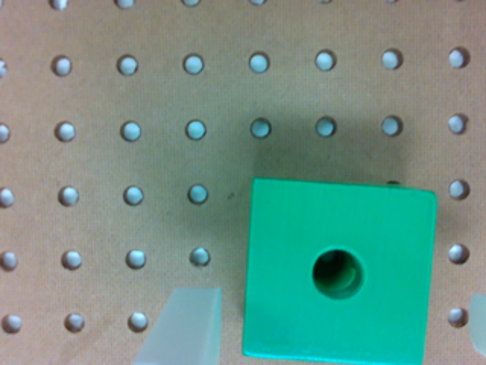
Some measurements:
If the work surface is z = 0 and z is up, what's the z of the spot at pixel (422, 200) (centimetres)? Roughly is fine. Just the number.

3

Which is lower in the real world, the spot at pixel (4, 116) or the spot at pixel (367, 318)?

spot at pixel (4, 116)

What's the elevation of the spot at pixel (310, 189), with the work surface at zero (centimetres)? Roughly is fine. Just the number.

3

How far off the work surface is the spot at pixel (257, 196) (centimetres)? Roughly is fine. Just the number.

3

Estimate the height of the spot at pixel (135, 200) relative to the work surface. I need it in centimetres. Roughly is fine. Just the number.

0

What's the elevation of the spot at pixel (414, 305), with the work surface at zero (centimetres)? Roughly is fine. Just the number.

3

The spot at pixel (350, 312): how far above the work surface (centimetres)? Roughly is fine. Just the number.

3

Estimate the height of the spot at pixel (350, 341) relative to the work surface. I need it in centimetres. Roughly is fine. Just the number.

3

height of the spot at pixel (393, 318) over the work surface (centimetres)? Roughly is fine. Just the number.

3

